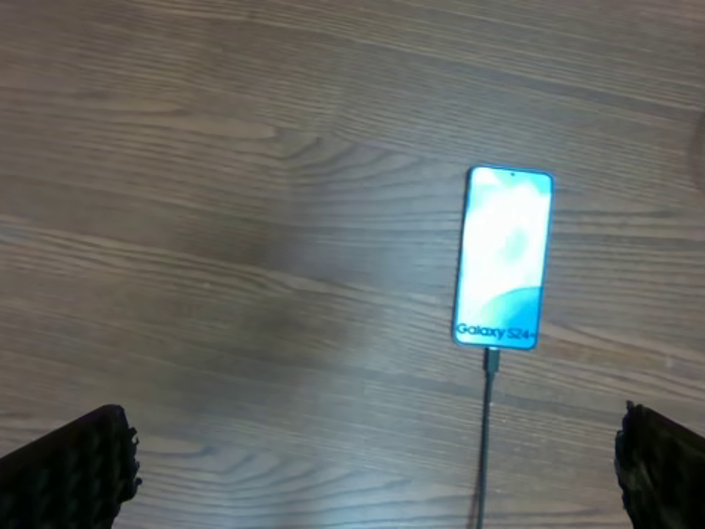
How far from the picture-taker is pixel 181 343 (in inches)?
16.36

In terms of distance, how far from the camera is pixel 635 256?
16.84 inches

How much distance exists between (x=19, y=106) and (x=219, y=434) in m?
0.328

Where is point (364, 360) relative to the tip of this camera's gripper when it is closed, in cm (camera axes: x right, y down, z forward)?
(1.0, 5.1, 32.6)

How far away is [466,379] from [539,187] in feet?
0.597

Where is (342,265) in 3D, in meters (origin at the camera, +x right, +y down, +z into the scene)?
(-0.008, 0.001, 0.419)

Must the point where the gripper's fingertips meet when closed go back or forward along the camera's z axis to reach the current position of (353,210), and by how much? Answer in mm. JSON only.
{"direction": "forward", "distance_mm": 323}

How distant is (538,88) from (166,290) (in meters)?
0.373

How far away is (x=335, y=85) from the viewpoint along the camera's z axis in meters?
0.417

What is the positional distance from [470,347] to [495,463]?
0.108 metres

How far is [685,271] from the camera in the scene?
1.410ft

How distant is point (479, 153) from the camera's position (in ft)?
1.383

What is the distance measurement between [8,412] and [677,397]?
597 millimetres

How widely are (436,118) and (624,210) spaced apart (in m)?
0.191

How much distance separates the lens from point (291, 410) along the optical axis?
0.420 metres

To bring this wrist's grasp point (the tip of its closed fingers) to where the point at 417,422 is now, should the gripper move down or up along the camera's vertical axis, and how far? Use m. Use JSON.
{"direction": "down", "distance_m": 0.107}

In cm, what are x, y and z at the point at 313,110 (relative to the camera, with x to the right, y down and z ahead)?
(-3.4, -13.3, 41.6)

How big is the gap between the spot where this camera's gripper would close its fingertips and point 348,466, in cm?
35.8

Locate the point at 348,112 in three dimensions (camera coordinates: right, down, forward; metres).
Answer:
(-0.003, -0.133, 0.417)

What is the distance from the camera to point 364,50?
0.417 metres

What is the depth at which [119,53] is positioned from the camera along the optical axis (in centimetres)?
41.0

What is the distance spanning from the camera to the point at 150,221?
413mm
